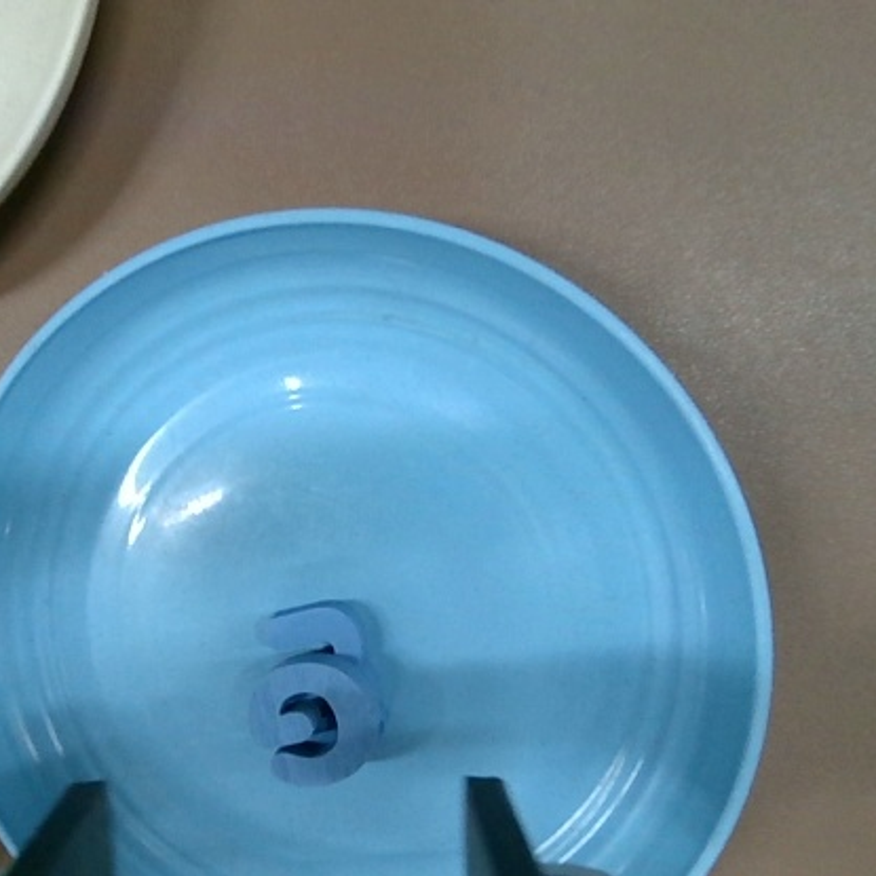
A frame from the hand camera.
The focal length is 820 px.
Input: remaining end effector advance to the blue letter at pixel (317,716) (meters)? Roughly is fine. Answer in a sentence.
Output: The forward distance from the fingertips along the gripper's pointing direction to the blue letter at pixel (317,716) is 0.04 m.
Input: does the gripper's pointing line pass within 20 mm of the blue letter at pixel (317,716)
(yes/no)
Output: Yes
